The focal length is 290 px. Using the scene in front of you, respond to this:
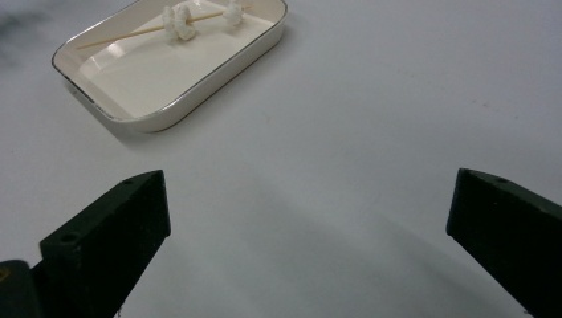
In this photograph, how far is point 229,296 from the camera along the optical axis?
0.377 ft

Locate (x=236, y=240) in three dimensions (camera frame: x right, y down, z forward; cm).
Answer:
(-2.0, 3.6, 12.8)

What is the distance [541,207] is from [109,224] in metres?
0.10

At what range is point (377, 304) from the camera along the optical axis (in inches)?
4.12

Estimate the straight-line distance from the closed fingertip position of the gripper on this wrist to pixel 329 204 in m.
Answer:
0.03

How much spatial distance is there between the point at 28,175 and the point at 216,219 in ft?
0.43

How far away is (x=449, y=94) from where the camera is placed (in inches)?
6.27

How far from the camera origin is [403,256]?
113 millimetres

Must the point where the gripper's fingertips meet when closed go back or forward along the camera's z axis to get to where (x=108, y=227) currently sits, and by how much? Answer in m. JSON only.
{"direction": "back", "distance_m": 0.050}

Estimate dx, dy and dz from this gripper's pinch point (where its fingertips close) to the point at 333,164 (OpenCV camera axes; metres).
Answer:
(0.018, -0.003, 0.032)

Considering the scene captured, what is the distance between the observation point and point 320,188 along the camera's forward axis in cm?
13.7

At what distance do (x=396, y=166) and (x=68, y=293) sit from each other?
129 millimetres

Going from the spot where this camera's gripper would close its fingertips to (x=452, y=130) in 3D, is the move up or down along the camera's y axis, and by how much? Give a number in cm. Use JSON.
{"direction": "up", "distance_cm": 2.1}

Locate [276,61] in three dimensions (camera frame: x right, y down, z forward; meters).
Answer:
(-0.003, -0.069, 0.204)

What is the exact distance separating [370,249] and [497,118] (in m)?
0.10

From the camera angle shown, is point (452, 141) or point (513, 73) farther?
point (513, 73)

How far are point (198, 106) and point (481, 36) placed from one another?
18.9 centimetres

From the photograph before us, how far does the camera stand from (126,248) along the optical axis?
6.8 cm

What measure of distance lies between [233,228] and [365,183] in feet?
0.21

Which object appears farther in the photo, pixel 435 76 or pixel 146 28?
pixel 146 28

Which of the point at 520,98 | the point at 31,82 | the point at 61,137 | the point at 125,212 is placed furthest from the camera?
the point at 31,82

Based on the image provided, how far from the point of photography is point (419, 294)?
0.10m

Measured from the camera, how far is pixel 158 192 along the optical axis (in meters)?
0.08

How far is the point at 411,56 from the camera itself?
184 millimetres

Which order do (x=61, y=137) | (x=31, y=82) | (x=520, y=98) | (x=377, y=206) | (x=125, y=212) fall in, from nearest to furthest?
(x=125, y=212) → (x=377, y=206) → (x=520, y=98) → (x=61, y=137) → (x=31, y=82)

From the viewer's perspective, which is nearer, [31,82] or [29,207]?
[29,207]

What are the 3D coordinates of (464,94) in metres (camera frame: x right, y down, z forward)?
(0.101, -0.035, 0.158)
